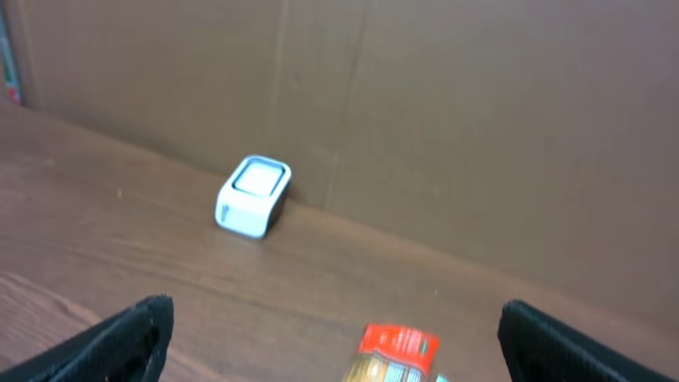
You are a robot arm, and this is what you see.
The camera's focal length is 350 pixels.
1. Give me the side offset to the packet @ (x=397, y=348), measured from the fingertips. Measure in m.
right: 0.064
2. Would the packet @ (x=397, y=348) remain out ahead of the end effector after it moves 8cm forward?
yes
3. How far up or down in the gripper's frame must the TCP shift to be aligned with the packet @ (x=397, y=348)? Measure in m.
down: 0.235
